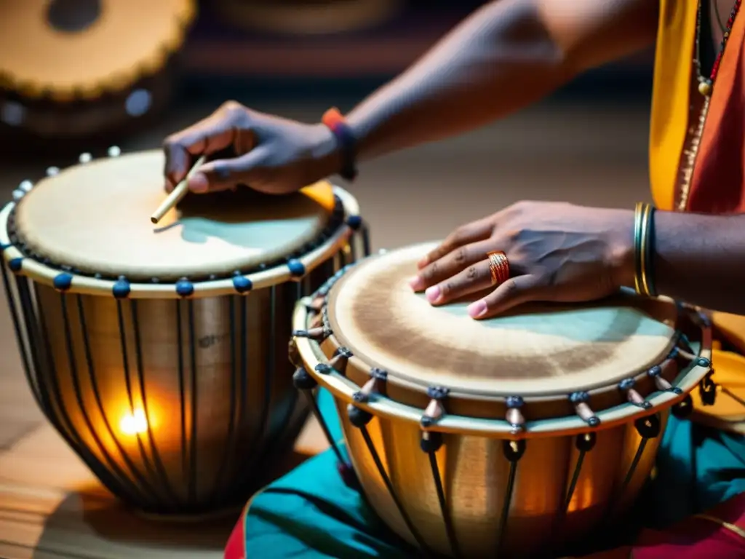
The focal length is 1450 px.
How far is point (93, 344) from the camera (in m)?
1.200
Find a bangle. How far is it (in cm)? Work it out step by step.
Pixel: (644, 250)
Endpoints: (643, 202), (645, 295)
Size in pixels = sqrt((645 - 643)^2 + (295 - 202)^2) = 93 px
Real size ≈ 6.8 cm
Distance = focal length * real size / size in pixels = 1450 * 6.8 / 93 = 106.0 cm
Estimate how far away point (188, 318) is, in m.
1.178
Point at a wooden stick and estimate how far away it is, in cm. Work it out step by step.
Pixel: (176, 193)
Endpoints: (153, 222), (206, 156)
Size in pixels = sqrt((206 - 153)^2 + (222 - 156)^2) = 85 px
Real size ≈ 7.2 cm
Distance = focal length * real size / size in pixels = 1450 * 7.2 / 85 = 122.8 cm
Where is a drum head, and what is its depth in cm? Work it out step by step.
Pixel: (492, 343)
Endpoints: (329, 316), (665, 354)
Size in pixels = sqrt((665 - 329)^2 + (354 - 316)^2) = 338 px
Real size ≈ 24.5 cm
Distance = focal length * real size / size in pixels = 1450 * 24.5 / 338 = 105.1 cm
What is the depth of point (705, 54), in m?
1.175
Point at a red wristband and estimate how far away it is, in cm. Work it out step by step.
Pixel: (343, 142)
Endpoints: (332, 108), (353, 180)
Size in pixels = sqrt((353 - 332)^2 + (180 - 108)^2) = 75 px
Real size ≈ 6.7 cm
Distance = focal length * real size / size in pixels = 1450 * 6.7 / 75 = 129.5 cm
